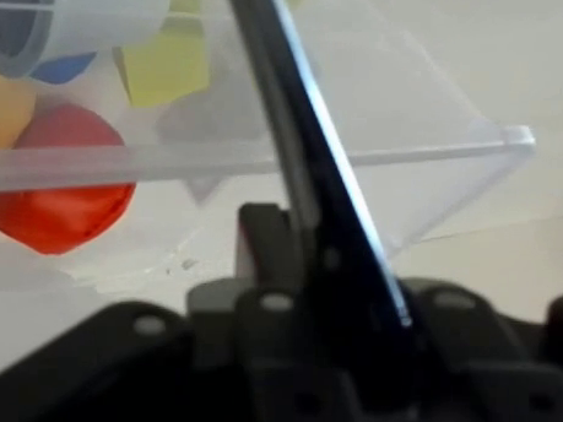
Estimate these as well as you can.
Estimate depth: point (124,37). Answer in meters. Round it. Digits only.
0.25
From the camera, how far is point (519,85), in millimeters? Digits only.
547
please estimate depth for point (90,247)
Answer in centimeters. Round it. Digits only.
42
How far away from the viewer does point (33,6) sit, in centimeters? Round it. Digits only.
22
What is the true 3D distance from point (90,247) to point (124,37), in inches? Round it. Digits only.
7
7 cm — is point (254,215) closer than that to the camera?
No.
